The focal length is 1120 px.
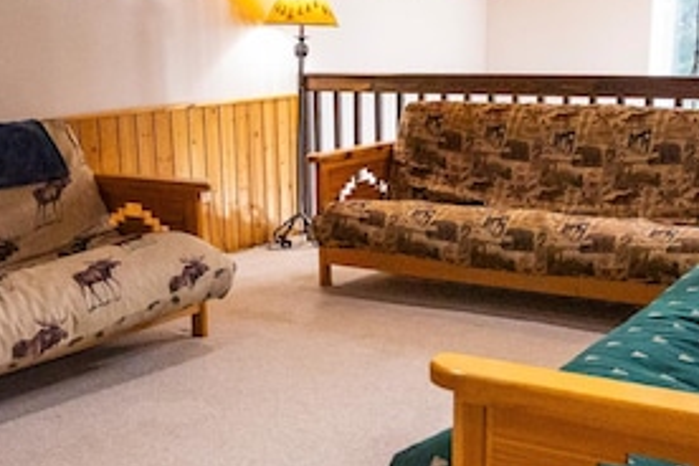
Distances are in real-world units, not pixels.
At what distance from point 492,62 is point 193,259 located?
14.7 feet

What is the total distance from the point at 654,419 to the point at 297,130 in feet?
15.1

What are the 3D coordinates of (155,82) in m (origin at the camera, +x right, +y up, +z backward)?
(-0.89, 0.69, -5.19)

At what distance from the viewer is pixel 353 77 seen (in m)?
5.66

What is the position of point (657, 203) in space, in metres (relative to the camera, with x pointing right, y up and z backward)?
(1.19, 0.11, -4.44)

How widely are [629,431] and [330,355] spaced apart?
2.30m

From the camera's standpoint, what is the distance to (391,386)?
11.6ft

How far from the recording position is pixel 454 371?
175 cm

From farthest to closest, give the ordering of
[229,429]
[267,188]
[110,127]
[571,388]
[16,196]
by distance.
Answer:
[267,188] > [110,127] > [16,196] > [229,429] > [571,388]

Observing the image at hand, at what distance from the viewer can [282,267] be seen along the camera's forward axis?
5356 mm

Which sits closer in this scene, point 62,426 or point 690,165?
point 62,426

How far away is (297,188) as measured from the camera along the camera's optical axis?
620 cm

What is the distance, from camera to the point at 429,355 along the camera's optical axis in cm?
384

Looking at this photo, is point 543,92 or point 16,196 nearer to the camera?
point 16,196

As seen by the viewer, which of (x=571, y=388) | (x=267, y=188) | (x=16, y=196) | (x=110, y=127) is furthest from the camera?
(x=267, y=188)

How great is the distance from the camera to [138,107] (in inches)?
201

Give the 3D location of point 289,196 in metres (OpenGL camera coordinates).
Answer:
(-0.33, 0.19, -6.13)

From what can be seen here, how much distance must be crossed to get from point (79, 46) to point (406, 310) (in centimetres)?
179

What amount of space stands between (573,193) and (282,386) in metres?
1.71

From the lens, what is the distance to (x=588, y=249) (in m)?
4.14

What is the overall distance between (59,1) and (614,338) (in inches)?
123

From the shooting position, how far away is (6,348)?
3208mm

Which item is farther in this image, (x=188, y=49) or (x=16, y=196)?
(x=188, y=49)
